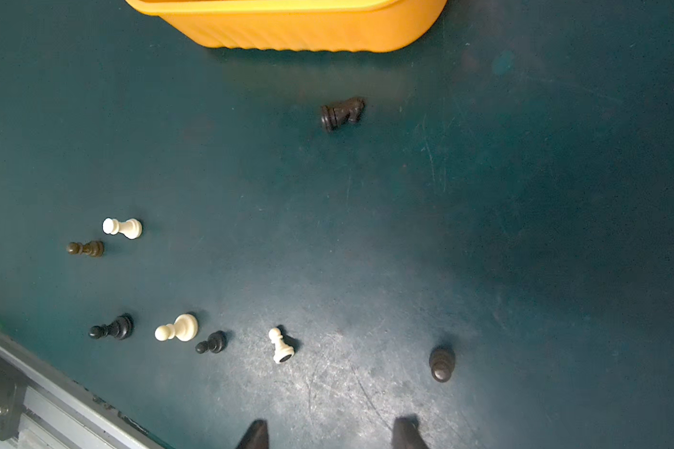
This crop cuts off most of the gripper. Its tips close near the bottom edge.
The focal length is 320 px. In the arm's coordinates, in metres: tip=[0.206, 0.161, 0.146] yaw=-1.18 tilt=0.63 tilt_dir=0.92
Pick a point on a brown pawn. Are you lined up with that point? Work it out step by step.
Brown pawn: at (442, 364)
Where the gripper would land, going straight down: (390, 350)
Gap right in the image ≈ 0.034 m
Gap up in the image ≈ -0.001 m
Image right, in the arm's axes = (cos(yaw), sin(yaw)) = (cos(-1.18), sin(-1.18)) = (0.381, -0.925)
Image up, in the arm's axes = (-sin(yaw), cos(yaw)) = (0.925, 0.381)
Move = gap right * image right + gap up * image up = 0.034 * (0.381, -0.925) + (-0.001) * (0.925, 0.381) = (0.012, -0.032) m
New position = tip + move = (0.206, 0.161) + (0.012, -0.032) = (0.218, 0.129) m
Distance to move = sqrt(0.012^2 + (-0.032)^2) = 0.034 m
Lined up (within 0.02 m)? 0.034 >= 0.02, so no
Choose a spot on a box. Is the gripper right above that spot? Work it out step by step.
Box: at (302, 24)
Where the gripper would land, going straight down: (390, 350)
Gap right in the image ≈ -0.046 m
Gap up in the image ≈ 0.196 m
Image right, in the arm's axes = (cos(yaw), sin(yaw)) = (cos(-1.18), sin(-1.18)) = (0.381, -0.925)
Image up, in the arm's axes = (-sin(yaw), cos(yaw)) = (0.925, 0.381)
Move = gap right * image right + gap up * image up = -0.046 * (0.381, -0.925) + 0.196 * (0.925, 0.381) = (0.164, 0.117) m
New position = tip + move = (0.206, 0.161) + (0.164, 0.117) = (0.370, 0.278) m
Distance to move = sqrt(0.164^2 + 0.117^2) = 0.201 m
Lined up (within 0.02 m)? 0.201 >= 0.02, so no
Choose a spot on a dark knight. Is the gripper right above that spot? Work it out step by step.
Dark knight: at (343, 113)
Where the gripper would land, going straight down: (390, 350)
Gap right in the image ≈ -0.030 m
Gap up in the image ≈ 0.159 m
Image right, in the arm's axes = (cos(yaw), sin(yaw)) = (cos(-1.18), sin(-1.18)) = (0.381, -0.925)
Image up, in the arm's axes = (-sin(yaw), cos(yaw)) = (0.925, 0.381)
Move = gap right * image right + gap up * image up = -0.030 * (0.381, -0.925) + 0.159 * (0.925, 0.381) = (0.136, 0.088) m
New position = tip + move = (0.206, 0.161) + (0.136, 0.088) = (0.342, 0.249) m
Distance to move = sqrt(0.136^2 + 0.088^2) = 0.162 m
Lined up (within 0.02 m)? 0.162 >= 0.02, so no
